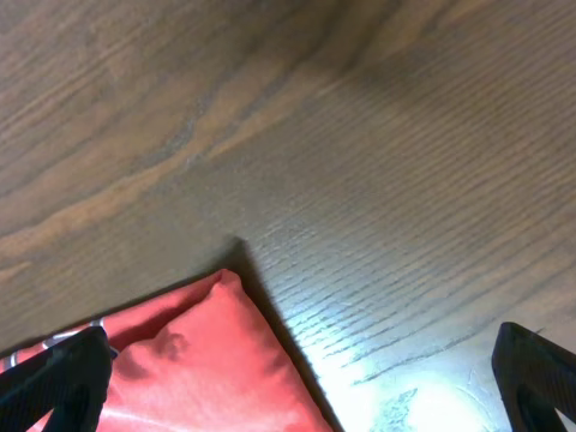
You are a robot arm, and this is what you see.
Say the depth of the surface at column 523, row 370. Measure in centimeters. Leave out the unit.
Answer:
8.0
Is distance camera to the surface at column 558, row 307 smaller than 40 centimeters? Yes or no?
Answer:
Yes
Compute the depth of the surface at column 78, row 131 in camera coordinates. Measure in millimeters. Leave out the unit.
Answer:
246
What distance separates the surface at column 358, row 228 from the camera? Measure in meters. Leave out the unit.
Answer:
0.227
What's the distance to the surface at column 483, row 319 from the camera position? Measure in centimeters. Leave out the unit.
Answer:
22.2
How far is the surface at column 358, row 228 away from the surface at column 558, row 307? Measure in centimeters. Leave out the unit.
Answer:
12.1
